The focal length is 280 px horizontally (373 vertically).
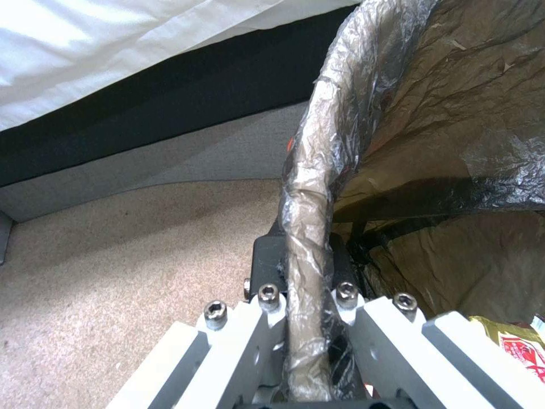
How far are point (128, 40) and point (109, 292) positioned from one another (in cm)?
46.4

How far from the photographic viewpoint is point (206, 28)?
0.419 metres

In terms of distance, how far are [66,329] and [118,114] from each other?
39.9cm

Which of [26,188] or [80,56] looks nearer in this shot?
[80,56]

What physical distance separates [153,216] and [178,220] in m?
0.077

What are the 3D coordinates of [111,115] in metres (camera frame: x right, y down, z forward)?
(-0.300, -0.127, 0.517)

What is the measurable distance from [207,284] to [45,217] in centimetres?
53.6

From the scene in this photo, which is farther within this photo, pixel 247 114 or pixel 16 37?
pixel 247 114

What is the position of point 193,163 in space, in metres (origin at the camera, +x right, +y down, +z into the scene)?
(-0.214, -0.088, 0.759)

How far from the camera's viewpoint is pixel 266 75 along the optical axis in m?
0.549

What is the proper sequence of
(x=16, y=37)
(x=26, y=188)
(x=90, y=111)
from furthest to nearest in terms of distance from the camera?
1. (x=26, y=188)
2. (x=90, y=111)
3. (x=16, y=37)

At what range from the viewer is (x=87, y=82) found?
433mm

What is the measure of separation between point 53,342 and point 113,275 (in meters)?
0.155

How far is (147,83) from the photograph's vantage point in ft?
1.628

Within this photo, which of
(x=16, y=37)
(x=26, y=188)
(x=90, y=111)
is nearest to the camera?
(x=16, y=37)

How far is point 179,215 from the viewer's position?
76.0 cm

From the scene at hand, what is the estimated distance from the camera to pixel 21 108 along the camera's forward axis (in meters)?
0.437

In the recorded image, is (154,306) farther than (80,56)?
Yes

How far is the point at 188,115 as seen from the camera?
22.06 inches

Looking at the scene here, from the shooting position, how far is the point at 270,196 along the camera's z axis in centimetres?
76.5

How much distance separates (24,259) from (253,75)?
0.716m

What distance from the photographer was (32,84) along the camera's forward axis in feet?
1.347

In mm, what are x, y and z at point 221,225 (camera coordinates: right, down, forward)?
(-133, 37, 732)
